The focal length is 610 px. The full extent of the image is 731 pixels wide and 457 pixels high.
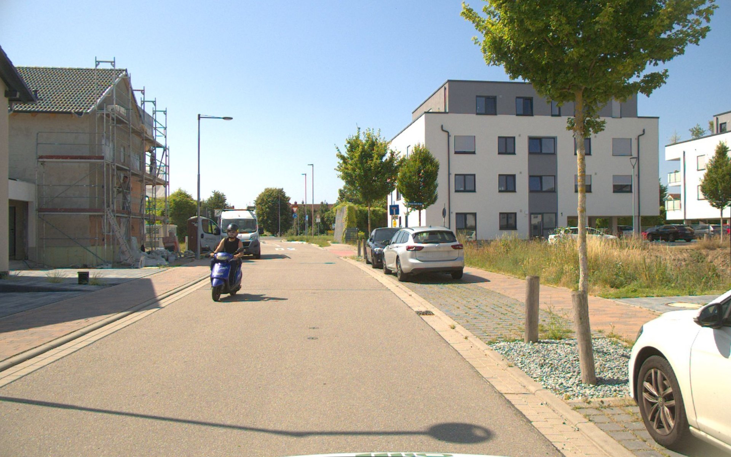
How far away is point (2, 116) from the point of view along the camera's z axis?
59.0ft

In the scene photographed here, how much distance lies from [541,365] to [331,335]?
10.8 feet

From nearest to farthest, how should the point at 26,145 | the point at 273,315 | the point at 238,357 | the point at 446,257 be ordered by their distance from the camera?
the point at 238,357
the point at 273,315
the point at 446,257
the point at 26,145

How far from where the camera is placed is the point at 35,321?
969 centimetres

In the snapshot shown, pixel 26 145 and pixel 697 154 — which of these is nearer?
pixel 26 145

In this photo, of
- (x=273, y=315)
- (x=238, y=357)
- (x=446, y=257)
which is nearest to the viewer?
(x=238, y=357)

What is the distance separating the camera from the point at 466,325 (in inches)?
382

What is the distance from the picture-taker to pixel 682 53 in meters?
6.69

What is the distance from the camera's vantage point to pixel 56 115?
25.0m

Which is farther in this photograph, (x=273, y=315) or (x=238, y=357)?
(x=273, y=315)

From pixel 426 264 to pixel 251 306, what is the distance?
596 centimetres

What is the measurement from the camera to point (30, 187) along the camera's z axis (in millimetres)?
24423

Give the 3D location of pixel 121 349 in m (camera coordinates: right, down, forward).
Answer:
(-3.16, 1.50, 7.78)

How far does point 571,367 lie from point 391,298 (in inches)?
290

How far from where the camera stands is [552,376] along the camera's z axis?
6302mm

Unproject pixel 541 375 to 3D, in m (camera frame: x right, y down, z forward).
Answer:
(1.79, 1.51, 6.45)

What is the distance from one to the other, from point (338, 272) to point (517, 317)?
11.8 meters

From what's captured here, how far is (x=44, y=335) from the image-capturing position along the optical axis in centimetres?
841

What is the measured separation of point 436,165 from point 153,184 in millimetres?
16861

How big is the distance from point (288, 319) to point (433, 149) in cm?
3810

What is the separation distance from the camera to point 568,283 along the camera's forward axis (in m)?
14.9

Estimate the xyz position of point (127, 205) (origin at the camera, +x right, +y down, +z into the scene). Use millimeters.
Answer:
(-11303, -857, 28500)

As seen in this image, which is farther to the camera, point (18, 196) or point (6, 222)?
point (18, 196)
